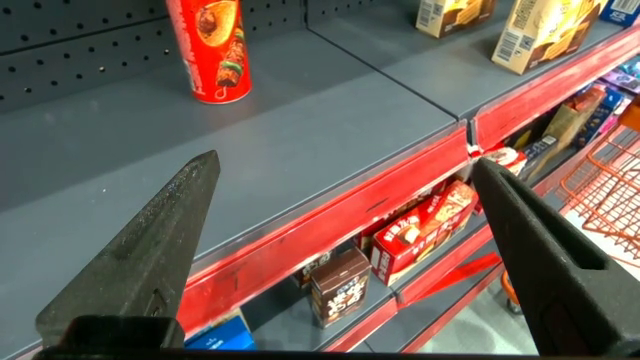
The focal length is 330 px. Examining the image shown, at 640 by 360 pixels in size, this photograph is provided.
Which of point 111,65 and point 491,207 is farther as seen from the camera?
point 111,65

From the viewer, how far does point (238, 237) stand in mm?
236

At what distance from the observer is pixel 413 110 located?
34.2cm

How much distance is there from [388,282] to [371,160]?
0.409m

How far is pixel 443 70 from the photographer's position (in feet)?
1.303

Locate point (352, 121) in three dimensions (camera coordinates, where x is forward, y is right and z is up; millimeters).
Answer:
(330, 37, 61)

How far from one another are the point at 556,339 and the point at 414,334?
3.121 ft

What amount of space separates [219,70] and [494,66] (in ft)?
1.067

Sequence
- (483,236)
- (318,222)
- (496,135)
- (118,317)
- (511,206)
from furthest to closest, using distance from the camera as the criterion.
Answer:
(483,236) → (496,135) → (318,222) → (511,206) → (118,317)

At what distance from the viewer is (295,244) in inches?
10.06

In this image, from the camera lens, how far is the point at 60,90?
14.38 inches

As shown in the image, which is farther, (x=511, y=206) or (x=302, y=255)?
(x=302, y=255)

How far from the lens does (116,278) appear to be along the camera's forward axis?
0.242 feet

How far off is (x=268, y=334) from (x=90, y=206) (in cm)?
41.8

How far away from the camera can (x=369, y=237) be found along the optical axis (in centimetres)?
64.9

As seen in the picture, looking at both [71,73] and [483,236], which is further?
[483,236]

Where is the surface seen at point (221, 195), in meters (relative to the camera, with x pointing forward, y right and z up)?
(0.265, -0.075, -0.010)

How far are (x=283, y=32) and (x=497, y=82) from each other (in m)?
0.286

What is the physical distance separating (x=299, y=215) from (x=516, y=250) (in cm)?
17.1

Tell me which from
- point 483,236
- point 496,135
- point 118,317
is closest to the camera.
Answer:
point 118,317

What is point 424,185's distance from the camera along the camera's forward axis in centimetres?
31.5

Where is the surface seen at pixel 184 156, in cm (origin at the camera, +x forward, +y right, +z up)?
(29.8, -11.7, 2.4)

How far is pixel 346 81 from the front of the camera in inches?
15.00
